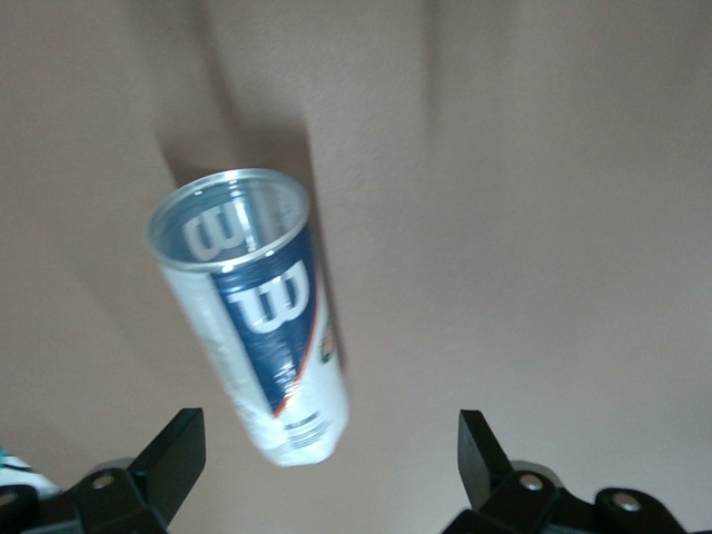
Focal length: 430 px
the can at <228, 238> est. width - 6.8 cm
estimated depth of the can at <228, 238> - 24.4 cm
